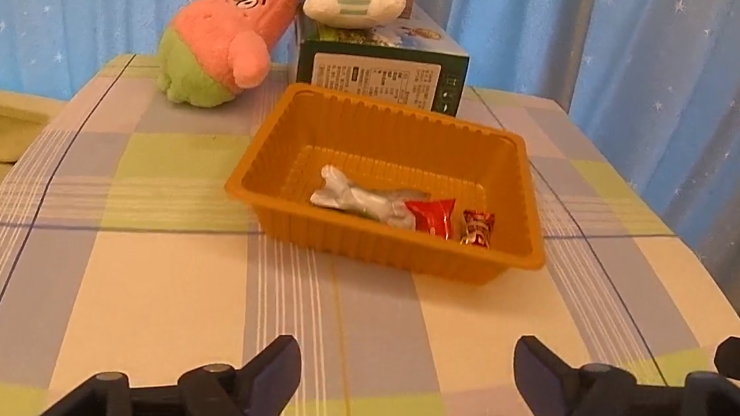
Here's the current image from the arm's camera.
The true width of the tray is 27 centimeters.
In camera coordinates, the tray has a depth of 40 centimeters.
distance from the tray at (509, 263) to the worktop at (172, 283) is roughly 28 centimeters
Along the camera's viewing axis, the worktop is 38 centimeters out.
